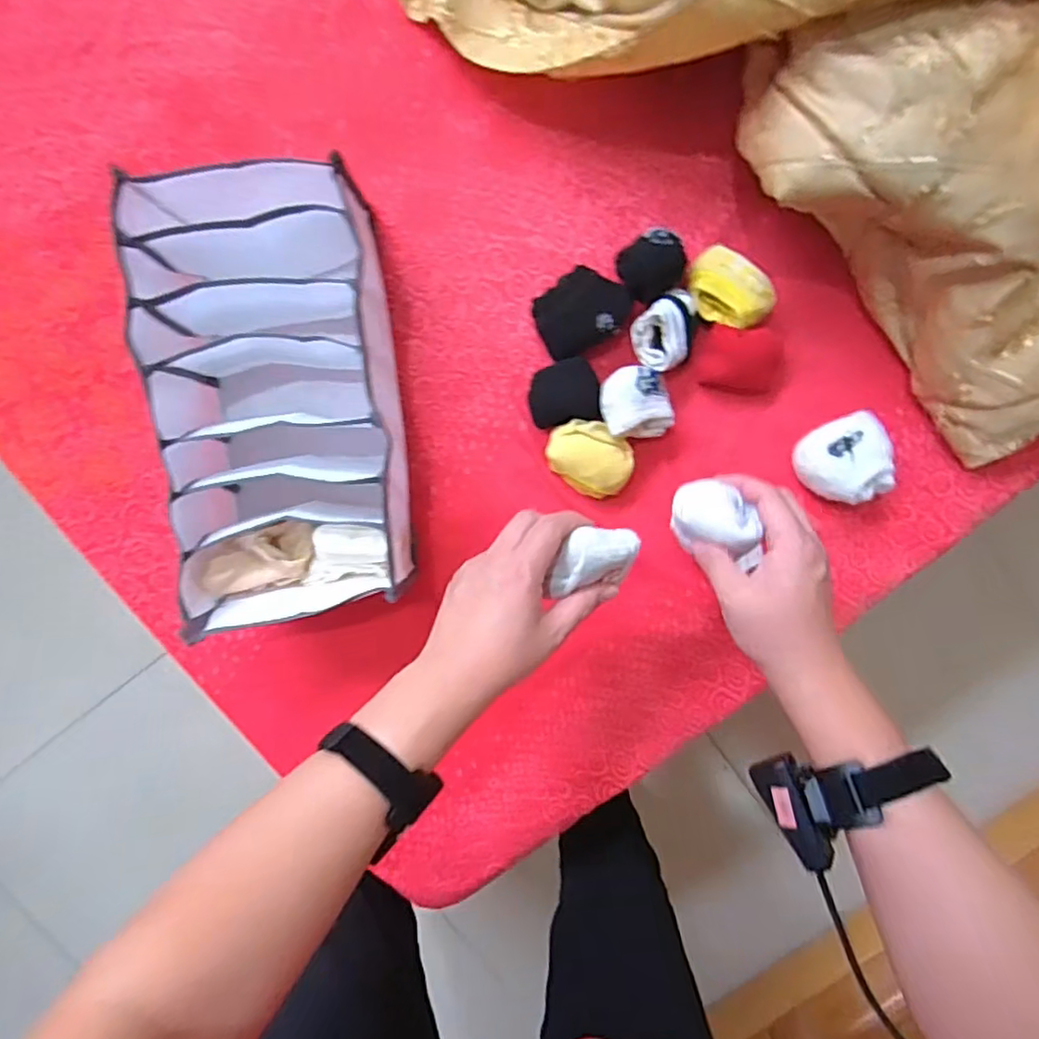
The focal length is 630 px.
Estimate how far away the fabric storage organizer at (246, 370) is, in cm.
56.3
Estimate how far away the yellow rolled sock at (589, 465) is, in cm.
60.2
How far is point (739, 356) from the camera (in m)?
0.582
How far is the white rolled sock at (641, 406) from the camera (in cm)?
59.2
